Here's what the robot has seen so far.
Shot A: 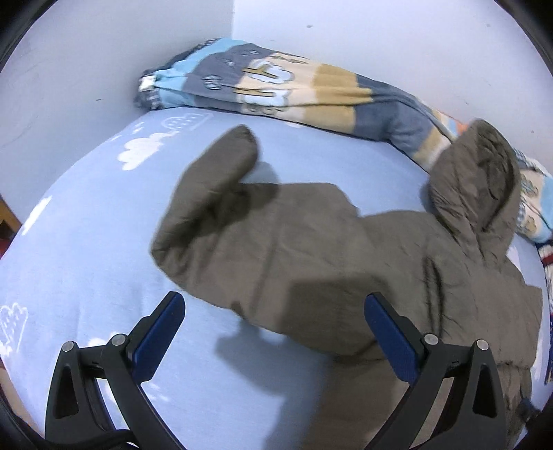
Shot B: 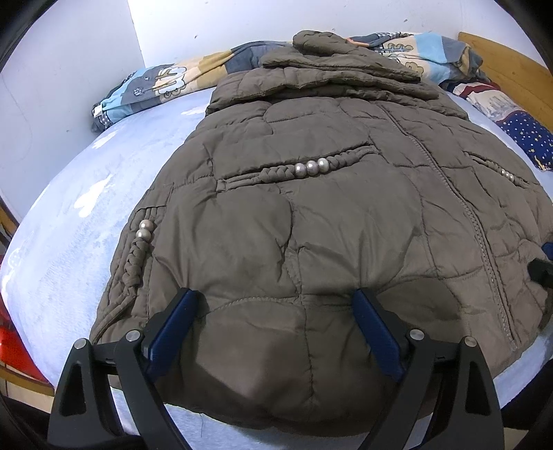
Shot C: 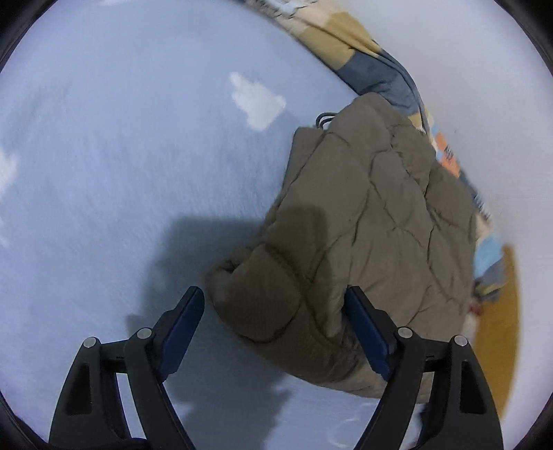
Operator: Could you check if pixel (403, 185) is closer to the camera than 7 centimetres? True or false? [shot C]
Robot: false
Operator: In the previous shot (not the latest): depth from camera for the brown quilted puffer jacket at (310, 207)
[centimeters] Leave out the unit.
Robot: 13.0
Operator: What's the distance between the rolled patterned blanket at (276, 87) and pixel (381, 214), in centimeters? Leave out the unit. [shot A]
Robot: 37.2
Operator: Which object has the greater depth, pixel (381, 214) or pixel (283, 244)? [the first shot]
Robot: pixel (381, 214)
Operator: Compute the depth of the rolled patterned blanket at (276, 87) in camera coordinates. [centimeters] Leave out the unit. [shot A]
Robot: 41.1
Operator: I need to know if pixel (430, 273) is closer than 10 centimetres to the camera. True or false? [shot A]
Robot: false
